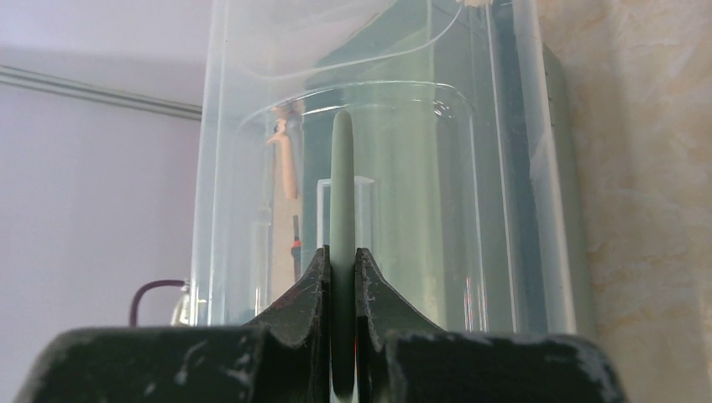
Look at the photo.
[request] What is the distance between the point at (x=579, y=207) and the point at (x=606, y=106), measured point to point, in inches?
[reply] 3.6 inches
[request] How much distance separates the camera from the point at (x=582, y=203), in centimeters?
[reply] 32.8 centimeters
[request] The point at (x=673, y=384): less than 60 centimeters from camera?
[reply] yep
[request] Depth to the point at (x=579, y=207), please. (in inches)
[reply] 12.9 inches
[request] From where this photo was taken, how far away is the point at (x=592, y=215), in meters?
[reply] 0.320 meters
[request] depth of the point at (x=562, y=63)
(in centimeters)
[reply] 35.4 centimeters
